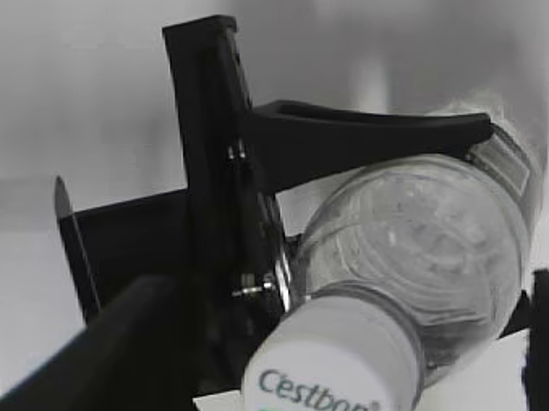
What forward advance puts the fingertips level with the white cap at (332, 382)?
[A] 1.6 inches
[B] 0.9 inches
[B]

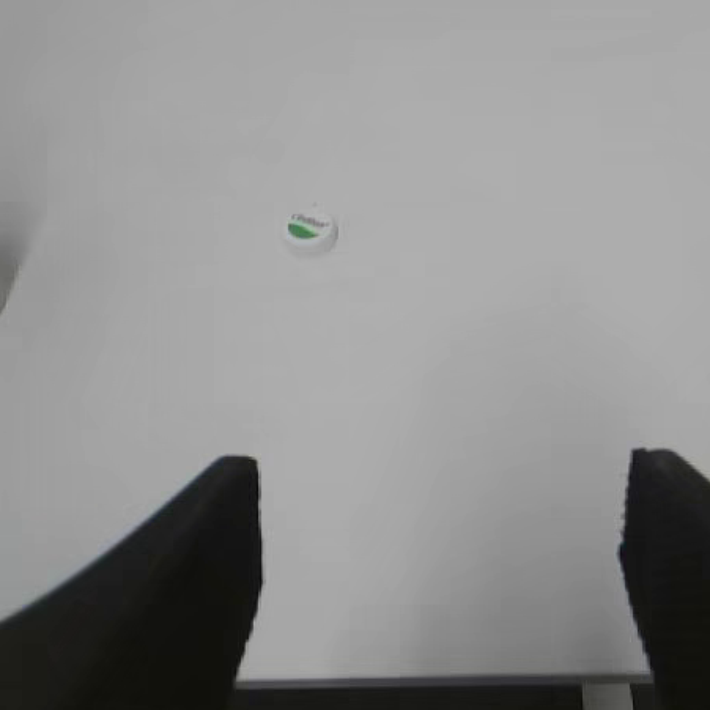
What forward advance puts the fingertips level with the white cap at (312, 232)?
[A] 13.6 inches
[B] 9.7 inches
[A]

